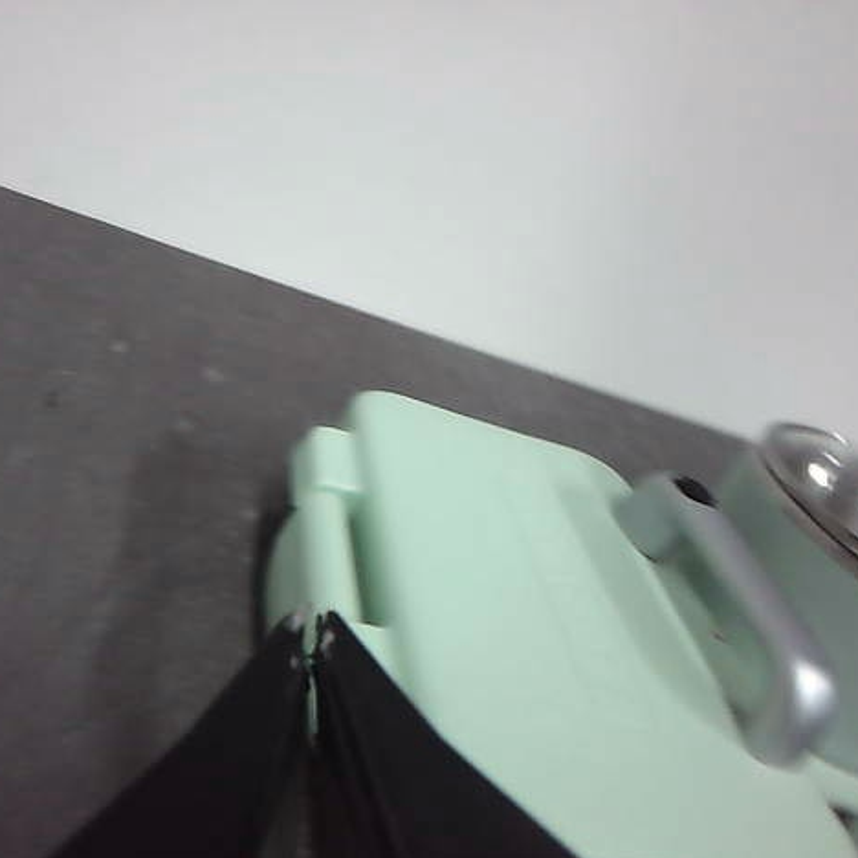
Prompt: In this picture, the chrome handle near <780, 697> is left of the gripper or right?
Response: right

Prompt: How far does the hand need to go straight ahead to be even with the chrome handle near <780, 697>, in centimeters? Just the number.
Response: 14.1

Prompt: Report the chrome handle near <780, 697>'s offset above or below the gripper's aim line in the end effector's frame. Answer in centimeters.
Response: down 11.8

